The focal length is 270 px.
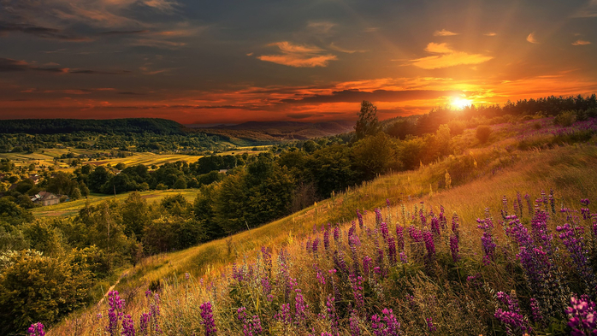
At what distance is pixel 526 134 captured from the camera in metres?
22.1

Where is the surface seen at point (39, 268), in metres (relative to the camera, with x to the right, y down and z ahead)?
(-19.62, 7.59, 20.59)

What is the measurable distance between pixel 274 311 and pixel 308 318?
29.9 inches

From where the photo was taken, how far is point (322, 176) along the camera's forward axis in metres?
42.6

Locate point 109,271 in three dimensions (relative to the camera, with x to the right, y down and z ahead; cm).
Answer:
(-2353, 1291, 3388)

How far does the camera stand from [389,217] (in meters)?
6.75

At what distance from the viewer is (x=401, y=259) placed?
12.9ft

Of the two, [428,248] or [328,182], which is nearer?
[428,248]

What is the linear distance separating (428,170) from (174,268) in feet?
61.0

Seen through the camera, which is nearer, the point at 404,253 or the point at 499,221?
the point at 404,253

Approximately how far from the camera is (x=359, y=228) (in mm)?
7117

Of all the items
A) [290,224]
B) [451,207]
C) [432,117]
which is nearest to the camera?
[451,207]

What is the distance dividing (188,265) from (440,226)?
17108 millimetres

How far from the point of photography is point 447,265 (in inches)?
156

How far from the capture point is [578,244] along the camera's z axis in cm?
268

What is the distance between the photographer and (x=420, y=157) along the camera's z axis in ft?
127

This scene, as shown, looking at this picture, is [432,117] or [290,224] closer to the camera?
[290,224]

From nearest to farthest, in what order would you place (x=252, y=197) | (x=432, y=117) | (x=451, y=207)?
(x=451, y=207), (x=252, y=197), (x=432, y=117)

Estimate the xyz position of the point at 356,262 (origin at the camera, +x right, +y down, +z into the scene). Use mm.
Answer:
(894, 1458, 4207)

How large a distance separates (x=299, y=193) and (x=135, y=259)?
77.0 ft

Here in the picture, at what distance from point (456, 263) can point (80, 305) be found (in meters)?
29.9

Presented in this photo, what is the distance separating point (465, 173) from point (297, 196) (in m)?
23.0

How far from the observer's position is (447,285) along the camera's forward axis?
3.36 metres
